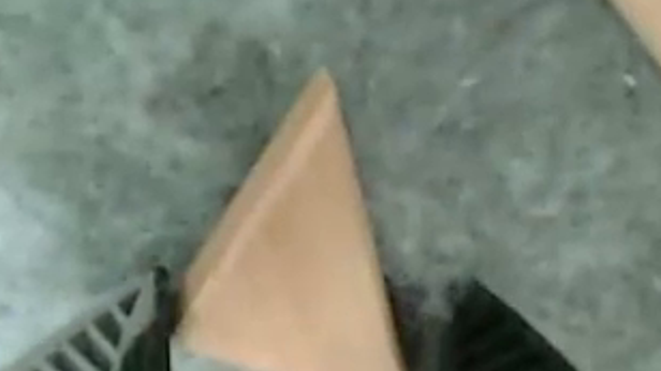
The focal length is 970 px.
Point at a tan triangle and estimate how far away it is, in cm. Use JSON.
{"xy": [295, 266], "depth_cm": 10.1}
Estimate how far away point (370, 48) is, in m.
0.098
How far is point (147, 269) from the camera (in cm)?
10.9
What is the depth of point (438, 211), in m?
0.106
